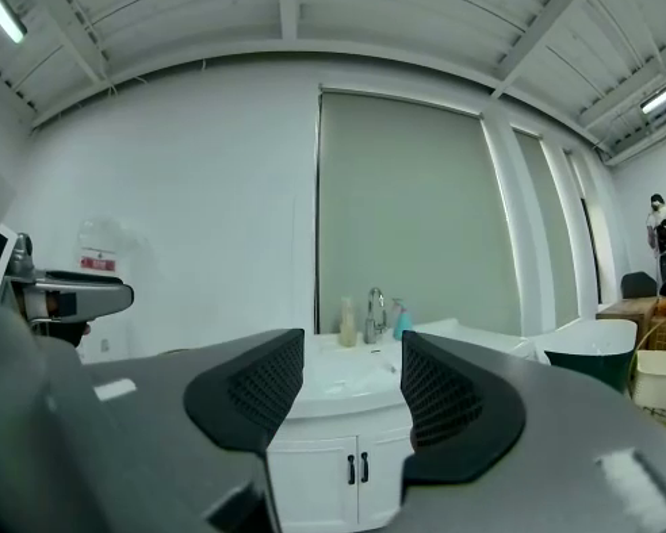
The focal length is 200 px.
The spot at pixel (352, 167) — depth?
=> 119.4 cm
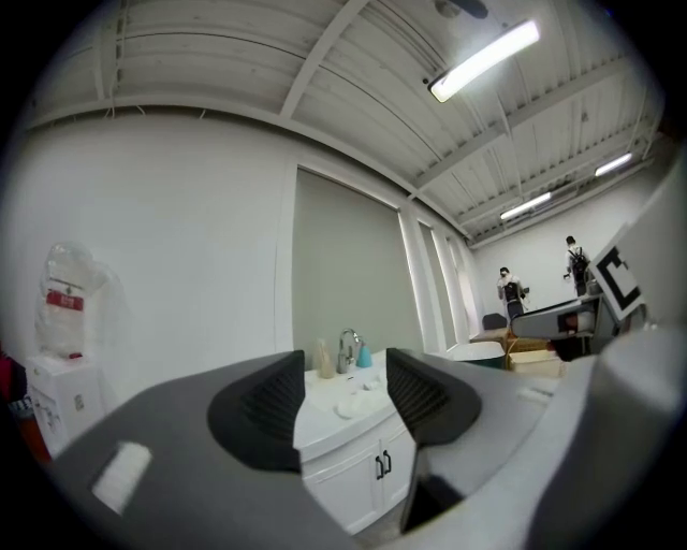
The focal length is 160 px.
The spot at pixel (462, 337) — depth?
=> 207.7 cm
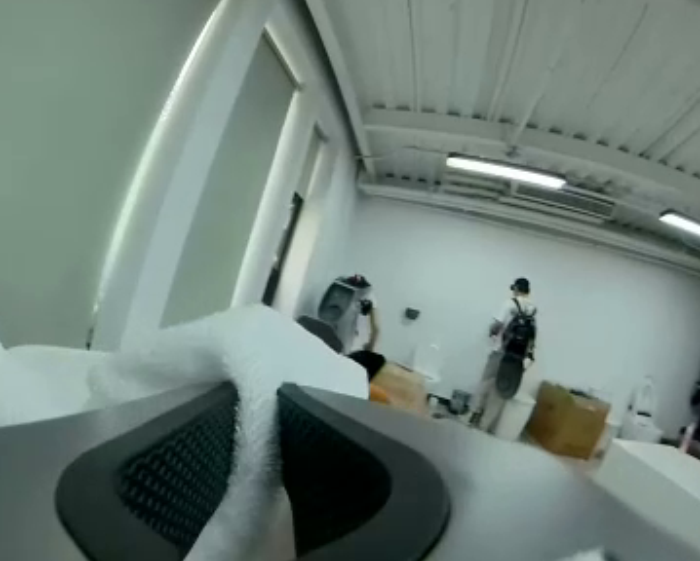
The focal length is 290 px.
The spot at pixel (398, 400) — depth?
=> 179.4 cm
